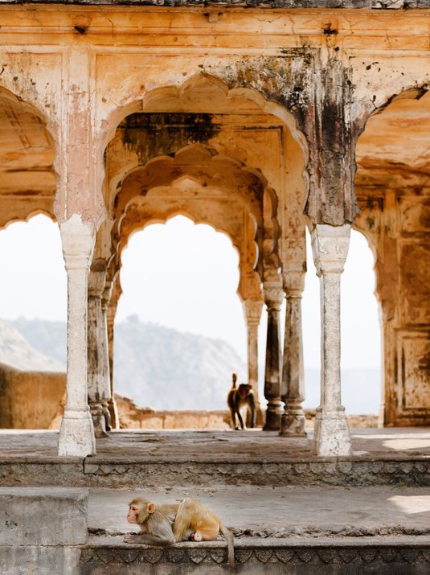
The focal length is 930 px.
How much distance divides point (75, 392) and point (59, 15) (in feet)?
11.6

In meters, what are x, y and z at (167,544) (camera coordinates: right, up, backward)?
(-0.31, -1.68, -6.04)

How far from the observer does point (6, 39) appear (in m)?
8.83

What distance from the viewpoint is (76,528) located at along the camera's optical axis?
5957 mm

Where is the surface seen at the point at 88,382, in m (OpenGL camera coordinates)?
(-1.61, -1.21, -11.80)

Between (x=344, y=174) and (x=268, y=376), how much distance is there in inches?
178

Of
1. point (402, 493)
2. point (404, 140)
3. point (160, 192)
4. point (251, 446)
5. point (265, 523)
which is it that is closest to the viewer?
point (265, 523)

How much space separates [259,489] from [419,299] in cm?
753

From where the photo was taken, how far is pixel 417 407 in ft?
48.4

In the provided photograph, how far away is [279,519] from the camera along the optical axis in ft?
22.0

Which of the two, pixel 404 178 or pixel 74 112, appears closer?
pixel 74 112

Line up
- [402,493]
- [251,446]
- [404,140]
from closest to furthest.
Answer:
1. [402,493]
2. [251,446]
3. [404,140]

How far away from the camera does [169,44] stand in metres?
8.90

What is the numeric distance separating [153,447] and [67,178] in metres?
3.11

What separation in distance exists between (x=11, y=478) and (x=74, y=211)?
2.52 meters

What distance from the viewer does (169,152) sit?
37.5 feet

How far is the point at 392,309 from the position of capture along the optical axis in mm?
15052

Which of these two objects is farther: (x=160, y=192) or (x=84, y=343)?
(x=160, y=192)

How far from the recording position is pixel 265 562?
612 centimetres

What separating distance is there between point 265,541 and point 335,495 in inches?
74.7

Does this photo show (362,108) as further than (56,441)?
No

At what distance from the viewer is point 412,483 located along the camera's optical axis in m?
8.41

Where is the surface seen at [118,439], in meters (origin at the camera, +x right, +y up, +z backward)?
(-1.17, -1.84, -11.20)
